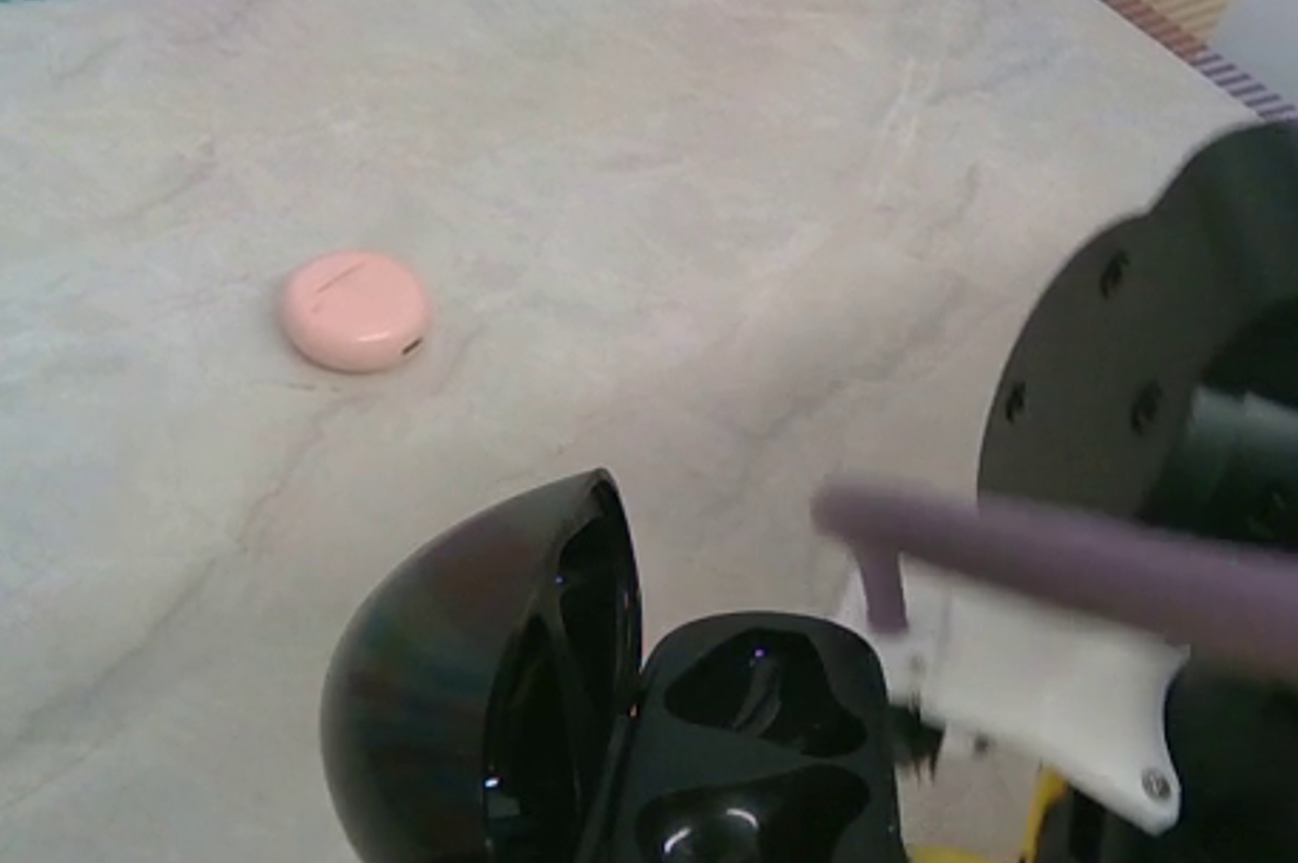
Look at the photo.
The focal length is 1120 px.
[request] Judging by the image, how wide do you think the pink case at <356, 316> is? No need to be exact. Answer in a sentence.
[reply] I'd say 0.05 m.
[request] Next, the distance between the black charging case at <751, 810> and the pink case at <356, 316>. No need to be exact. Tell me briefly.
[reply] Best guess: 0.34 m.
